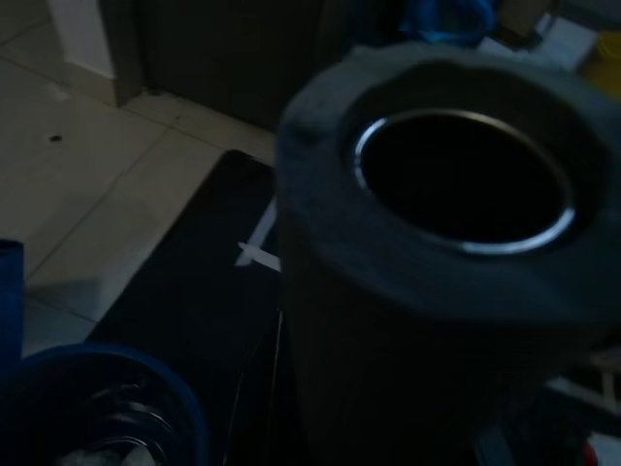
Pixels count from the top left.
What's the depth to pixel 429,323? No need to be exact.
Close to 0.06 metres.

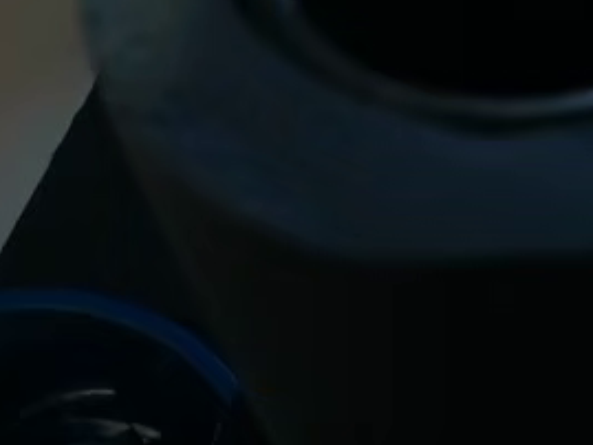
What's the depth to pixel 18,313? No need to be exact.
Close to 0.50 metres.

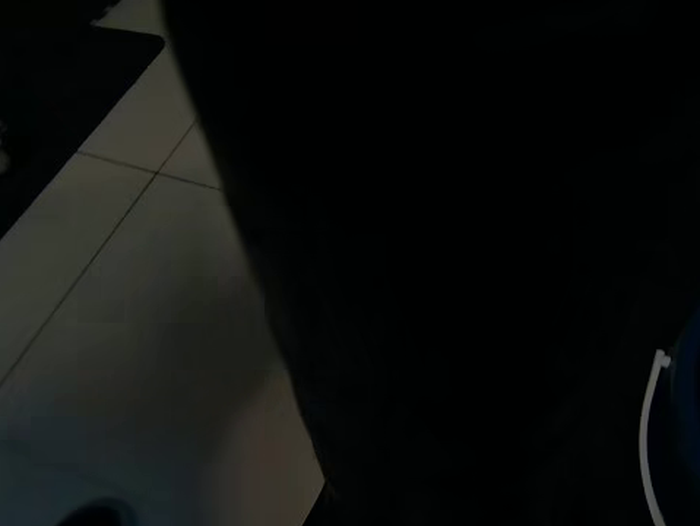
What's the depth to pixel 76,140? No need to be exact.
Close to 0.91 metres.

